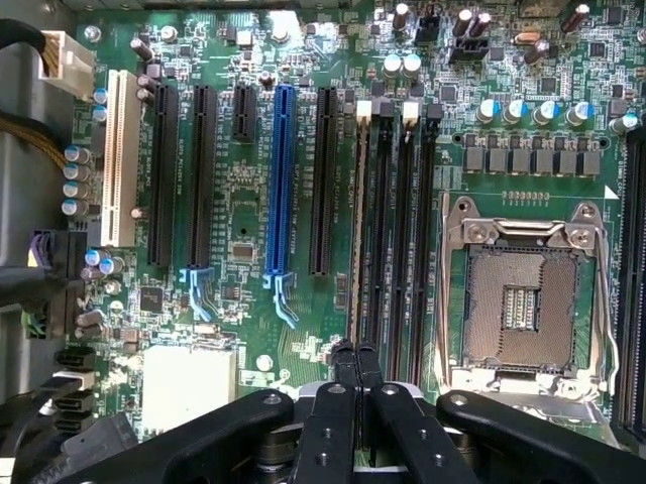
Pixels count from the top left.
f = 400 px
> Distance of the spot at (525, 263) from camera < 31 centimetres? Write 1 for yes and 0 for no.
1
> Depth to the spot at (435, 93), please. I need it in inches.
The camera is 7.5 inches from the spot at (435, 93).
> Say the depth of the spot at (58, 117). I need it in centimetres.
About 20.4 centimetres.
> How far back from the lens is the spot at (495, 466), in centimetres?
Close to 9.4 centimetres.
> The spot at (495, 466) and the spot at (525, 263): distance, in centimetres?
Around 11.4 centimetres, point to point.
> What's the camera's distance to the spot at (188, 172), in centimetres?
I'd estimate 20.3 centimetres.
